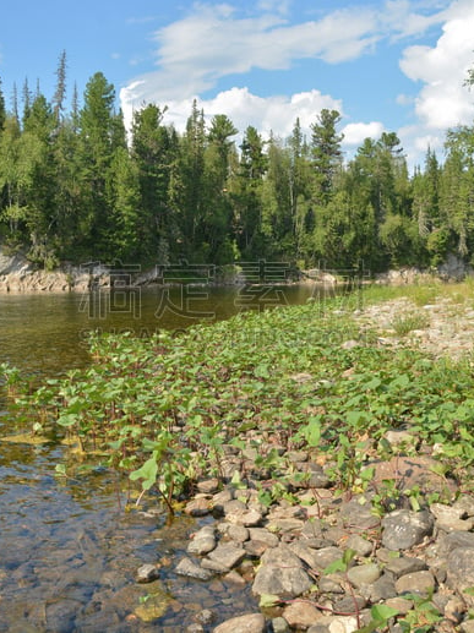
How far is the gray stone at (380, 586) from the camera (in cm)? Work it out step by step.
Opposite edges: (360, 593), (394, 582)
True span: about 31.1 cm
Apparent span = sqrt((394 - 360)^2 + (593 - 582)^2) = 36 px
Focal length: about 530 px
Distance = focal length * true span / apparent span = 530 * 31.1 / 36 = 457.9 cm
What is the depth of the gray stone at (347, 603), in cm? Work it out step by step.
Opposite edges: (331, 604), (367, 603)
True span: about 30.4 cm
Apparent span = sqrt((367 - 331)^2 + (604 - 603)^2) = 36 px
Distance = focal length * true span / apparent span = 530 * 30.4 / 36 = 447.6 cm
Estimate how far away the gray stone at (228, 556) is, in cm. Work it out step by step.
Opposite edges: (214, 549), (240, 562)
True span: about 30.7 cm
Apparent span = sqrt((240 - 214)^2 + (562 - 549)^2) = 29 px
Distance = focal length * true span / apparent span = 530 * 30.7 / 29 = 561.1 cm
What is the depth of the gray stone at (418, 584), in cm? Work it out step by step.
Opposite edges: (394, 583), (436, 583)
True span: about 36.2 cm
Apparent span = 436 - 394 = 42 px
Distance = focal length * true span / apparent span = 530 * 36.2 / 42 = 456.8 cm
